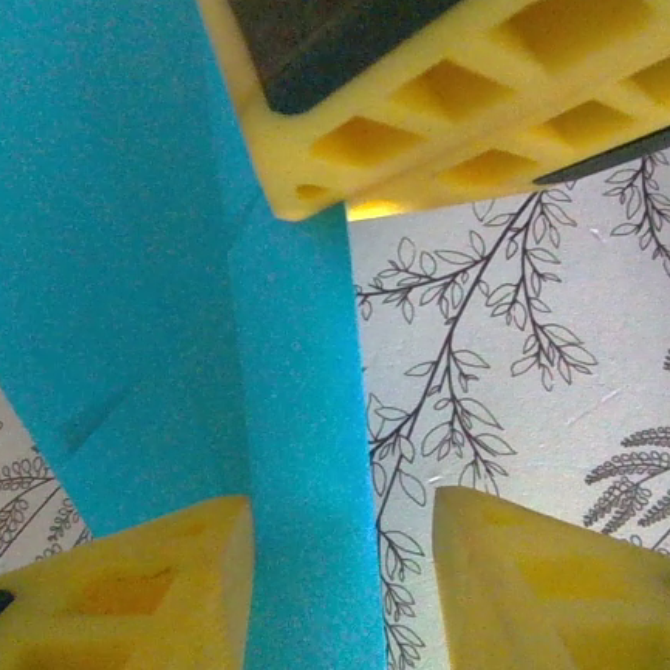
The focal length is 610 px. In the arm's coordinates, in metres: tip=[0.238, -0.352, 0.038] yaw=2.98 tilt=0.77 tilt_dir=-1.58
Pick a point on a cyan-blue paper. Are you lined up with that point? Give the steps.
Cyan-blue paper: pixel (163, 328)
Going straight down, the gripper lands at: (348, 518)
Error right in the picture ≈ -0.037 m
Error up in the picture ≈ 0.036 m
Picture right, in the arm's axes = (cos(yaw), sin(yaw)) = (cos(2.98), sin(2.98)) = (-0.987, 0.161)
Picture up, in the arm's axes = (-sin(yaw), cos(yaw)) = (-0.161, -0.987)
Move = error right * picture right + error up * picture up = -0.037 * (-0.987, 0.161) + 0.036 * (-0.161, -0.987) = (0.031, -0.041) m
New position = tip + move = (0.238, -0.352) + (0.031, -0.041) = (0.269, -0.393) m
Length of the move = sqrt(0.031^2 + (-0.041)^2) = 0.051 m
Lined up (within 0.02 m)? 0.051 >= 0.02, so no
